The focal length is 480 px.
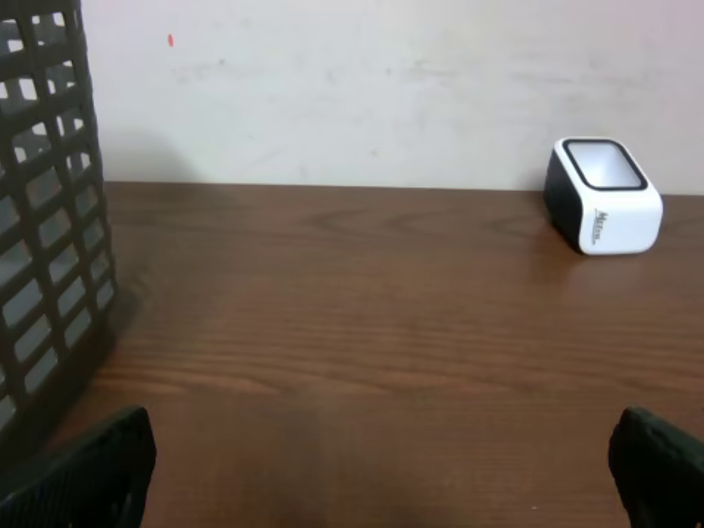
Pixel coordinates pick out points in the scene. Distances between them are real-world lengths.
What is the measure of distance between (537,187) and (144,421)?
2.005 ft

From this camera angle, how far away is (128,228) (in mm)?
522

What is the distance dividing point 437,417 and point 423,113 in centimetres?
38.8

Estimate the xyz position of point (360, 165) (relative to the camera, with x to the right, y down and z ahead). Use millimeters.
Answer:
(11, -126, 608)

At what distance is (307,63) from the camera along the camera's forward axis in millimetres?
547

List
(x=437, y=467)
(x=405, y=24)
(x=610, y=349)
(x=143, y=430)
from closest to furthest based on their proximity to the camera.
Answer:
1. (x=143, y=430)
2. (x=437, y=467)
3. (x=610, y=349)
4. (x=405, y=24)

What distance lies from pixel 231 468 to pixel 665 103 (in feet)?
2.031

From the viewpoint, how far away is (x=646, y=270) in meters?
0.453

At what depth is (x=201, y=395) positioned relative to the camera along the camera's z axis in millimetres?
324

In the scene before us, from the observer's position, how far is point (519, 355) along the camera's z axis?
1.157 feet

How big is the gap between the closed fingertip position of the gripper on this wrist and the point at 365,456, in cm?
20.3

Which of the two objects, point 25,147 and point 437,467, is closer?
point 25,147

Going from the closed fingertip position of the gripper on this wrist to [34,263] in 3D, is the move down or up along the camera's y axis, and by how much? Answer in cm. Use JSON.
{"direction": "up", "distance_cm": 3.4}

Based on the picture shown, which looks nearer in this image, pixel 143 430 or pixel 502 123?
pixel 143 430

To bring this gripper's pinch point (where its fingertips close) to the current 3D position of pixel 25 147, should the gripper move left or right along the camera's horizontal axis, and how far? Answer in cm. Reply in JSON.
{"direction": "left", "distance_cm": 16.0}

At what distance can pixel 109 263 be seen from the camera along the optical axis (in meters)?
0.331

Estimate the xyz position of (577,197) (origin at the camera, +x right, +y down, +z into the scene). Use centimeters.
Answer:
(22.6, -6.7, 46.2)

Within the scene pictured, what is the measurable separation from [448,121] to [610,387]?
370mm

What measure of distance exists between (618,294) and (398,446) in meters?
0.265

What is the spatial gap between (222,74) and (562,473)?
1.712 ft

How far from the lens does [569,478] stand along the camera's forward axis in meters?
0.266

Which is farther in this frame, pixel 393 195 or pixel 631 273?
pixel 393 195

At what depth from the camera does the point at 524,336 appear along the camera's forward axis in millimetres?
370

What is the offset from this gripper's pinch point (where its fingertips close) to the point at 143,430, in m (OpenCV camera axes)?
(-0.046, -0.002, 0.000)

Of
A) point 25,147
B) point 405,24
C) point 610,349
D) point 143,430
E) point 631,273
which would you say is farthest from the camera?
point 405,24

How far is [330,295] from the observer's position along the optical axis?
42.0 cm

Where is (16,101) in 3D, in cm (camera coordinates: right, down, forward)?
(-15.5, -7.5, 23.0)
